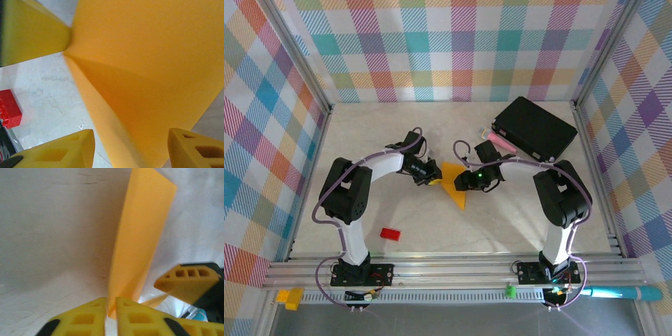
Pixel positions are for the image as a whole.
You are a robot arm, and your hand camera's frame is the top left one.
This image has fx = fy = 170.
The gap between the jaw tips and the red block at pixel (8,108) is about 0.280m.
